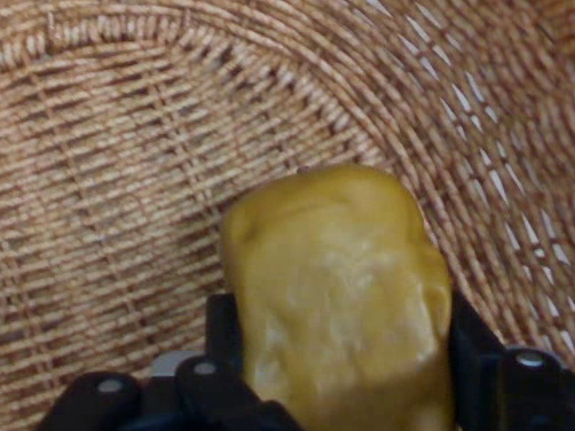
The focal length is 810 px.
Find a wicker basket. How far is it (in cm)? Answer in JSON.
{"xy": [28, 113], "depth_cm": 23.4}
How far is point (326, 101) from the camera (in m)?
0.231
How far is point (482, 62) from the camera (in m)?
0.202
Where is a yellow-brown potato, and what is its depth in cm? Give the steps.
Location: (337, 276)
Endpoints: (241, 319), (449, 307)
Apparent size = √((449 - 241)² + (319 - 307)²) = 208 px
Real size ≈ 4.5 cm
Distance = focal length · real size / apparent size = 810 · 4.5 / 208 = 17.5 cm
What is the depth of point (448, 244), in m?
0.223
